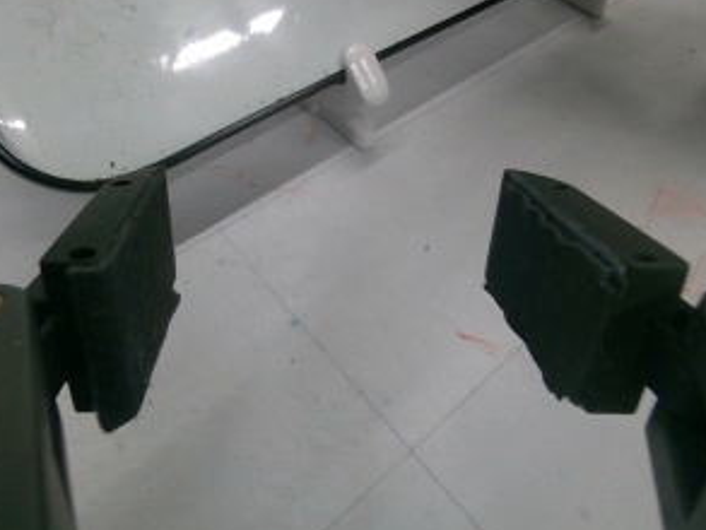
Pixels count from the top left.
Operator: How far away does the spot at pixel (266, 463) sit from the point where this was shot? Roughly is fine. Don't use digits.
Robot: Fourteen centimetres
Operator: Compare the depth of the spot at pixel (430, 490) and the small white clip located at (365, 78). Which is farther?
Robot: The small white clip located at (365, 78)
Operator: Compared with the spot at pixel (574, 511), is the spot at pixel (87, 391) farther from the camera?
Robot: No
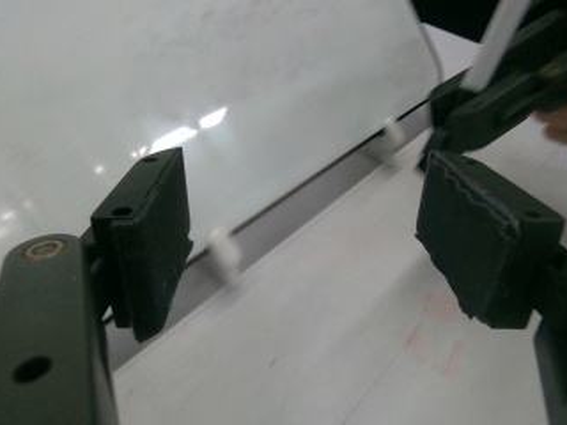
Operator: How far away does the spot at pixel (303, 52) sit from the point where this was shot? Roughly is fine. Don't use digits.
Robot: Twenty-seven centimetres
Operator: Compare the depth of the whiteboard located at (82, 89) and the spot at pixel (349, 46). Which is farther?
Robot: The spot at pixel (349, 46)
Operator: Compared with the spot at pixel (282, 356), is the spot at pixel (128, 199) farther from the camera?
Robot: No
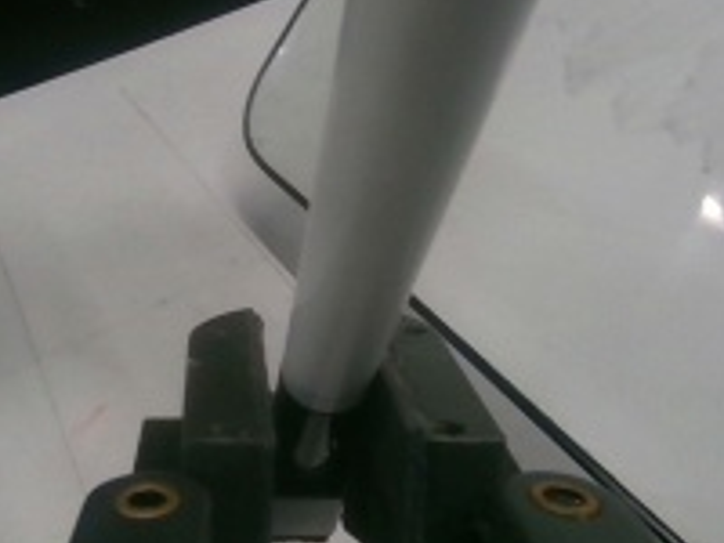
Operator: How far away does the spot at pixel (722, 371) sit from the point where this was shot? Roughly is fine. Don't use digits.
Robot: Sixteen centimetres
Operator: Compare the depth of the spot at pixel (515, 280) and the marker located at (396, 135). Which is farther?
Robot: The spot at pixel (515, 280)
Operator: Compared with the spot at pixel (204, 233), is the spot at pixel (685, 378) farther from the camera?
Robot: No
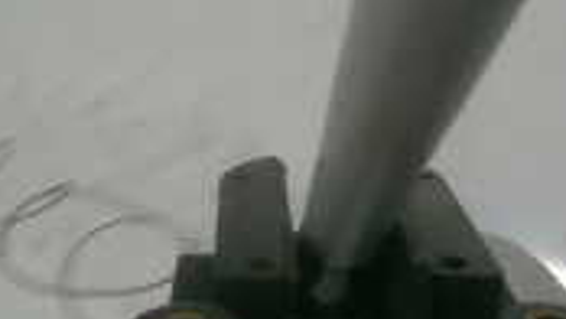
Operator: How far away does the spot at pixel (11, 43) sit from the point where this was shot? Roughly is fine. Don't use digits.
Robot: Twenty-two centimetres
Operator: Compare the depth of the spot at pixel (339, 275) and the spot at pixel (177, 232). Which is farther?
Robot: The spot at pixel (177, 232)
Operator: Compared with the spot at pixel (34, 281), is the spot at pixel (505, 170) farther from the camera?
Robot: No
